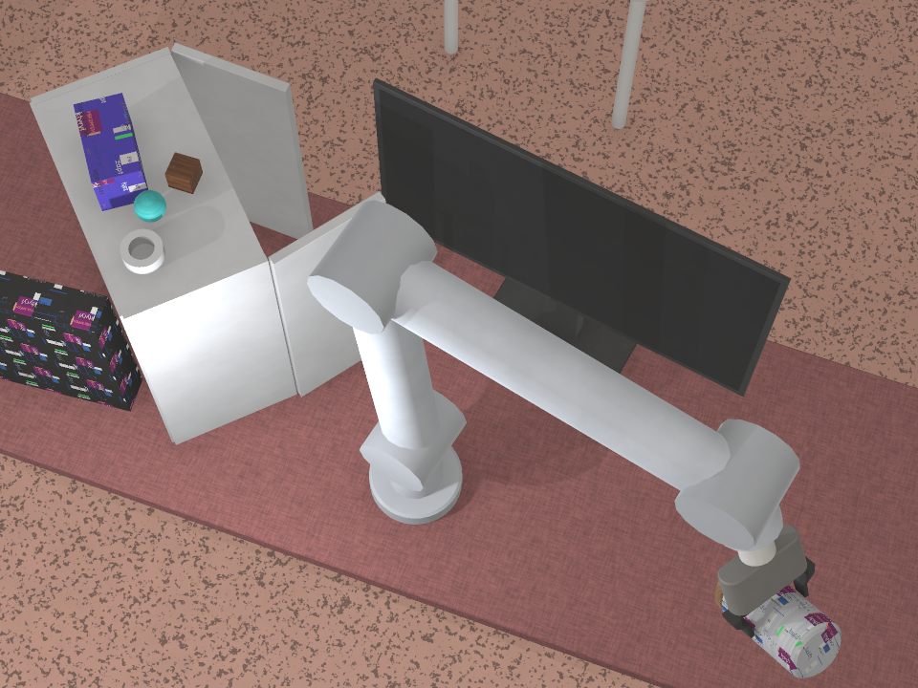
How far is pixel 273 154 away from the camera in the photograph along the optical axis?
2398 mm

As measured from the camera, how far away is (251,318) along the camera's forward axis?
224.1cm

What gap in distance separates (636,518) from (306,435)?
1.597 feet

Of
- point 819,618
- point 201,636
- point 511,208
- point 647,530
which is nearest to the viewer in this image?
point 819,618

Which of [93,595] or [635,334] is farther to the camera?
[93,595]

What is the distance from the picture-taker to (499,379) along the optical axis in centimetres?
189.0

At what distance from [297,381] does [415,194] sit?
12.62 inches

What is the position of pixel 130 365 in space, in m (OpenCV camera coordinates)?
(-0.465, 0.030, 2.448)

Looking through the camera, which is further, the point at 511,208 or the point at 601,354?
the point at 601,354

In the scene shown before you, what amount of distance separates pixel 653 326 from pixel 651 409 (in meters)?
0.47

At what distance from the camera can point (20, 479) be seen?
3.16 metres

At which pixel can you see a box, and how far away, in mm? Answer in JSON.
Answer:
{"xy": [111, 151], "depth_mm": 2107}

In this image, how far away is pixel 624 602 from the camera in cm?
239.1

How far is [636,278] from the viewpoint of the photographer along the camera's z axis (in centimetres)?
225.5

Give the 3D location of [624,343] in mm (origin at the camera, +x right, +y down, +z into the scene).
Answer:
(244, -1, 2541)

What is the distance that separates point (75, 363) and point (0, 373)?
182 millimetres

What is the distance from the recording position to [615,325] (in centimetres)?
240.6

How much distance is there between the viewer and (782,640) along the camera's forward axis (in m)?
2.01
